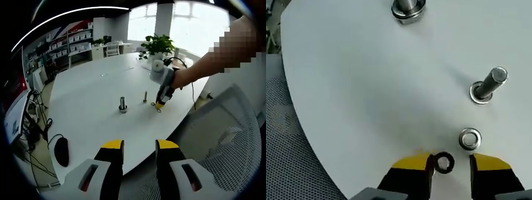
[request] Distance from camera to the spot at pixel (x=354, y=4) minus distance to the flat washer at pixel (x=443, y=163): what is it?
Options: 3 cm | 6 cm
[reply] 6 cm
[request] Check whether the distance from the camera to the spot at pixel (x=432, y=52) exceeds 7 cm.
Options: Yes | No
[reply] Yes
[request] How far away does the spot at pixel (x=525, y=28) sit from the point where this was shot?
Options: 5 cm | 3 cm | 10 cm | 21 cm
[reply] 10 cm
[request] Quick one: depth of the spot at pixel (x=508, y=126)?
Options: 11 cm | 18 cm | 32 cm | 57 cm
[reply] 11 cm
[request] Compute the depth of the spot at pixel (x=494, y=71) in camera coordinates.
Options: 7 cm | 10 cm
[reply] 7 cm
